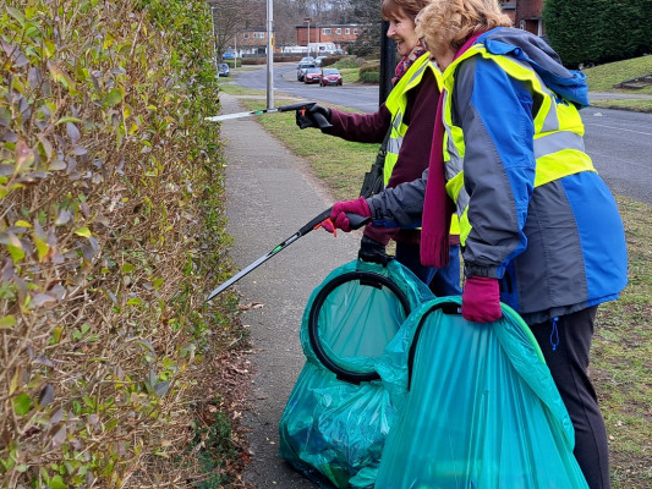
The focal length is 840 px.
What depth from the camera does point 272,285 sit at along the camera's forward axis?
20.0 ft

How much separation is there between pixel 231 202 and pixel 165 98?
20.7 feet

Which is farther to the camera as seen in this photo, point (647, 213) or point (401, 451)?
point (647, 213)

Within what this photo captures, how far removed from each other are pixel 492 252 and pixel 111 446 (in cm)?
132

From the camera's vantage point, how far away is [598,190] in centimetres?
273

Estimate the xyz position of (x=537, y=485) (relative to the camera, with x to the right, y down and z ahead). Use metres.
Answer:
(0.60, 0.69, 2.51)

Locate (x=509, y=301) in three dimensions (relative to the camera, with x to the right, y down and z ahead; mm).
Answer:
(580, 181, 2770)

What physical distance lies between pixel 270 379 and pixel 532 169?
2.24 meters

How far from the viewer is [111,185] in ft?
6.40

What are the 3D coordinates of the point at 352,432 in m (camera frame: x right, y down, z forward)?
(0.10, 0.73, 3.35)

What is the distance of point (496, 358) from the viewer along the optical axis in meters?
2.55

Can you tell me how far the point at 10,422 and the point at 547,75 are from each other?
204cm

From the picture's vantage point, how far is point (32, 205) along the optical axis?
1.48m

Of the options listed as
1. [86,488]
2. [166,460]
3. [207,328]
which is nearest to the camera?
[86,488]

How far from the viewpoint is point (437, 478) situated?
101 inches

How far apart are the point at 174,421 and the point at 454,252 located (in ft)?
4.19

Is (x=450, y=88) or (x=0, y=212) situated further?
(x=450, y=88)

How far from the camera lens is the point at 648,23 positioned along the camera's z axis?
37.6 metres

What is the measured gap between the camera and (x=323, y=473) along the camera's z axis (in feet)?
11.2

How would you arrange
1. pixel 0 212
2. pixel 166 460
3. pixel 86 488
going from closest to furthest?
pixel 0 212, pixel 86 488, pixel 166 460

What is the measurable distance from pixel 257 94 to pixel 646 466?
3048 centimetres

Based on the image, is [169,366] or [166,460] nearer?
[169,366]

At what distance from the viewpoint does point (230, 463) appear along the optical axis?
11.6 feet
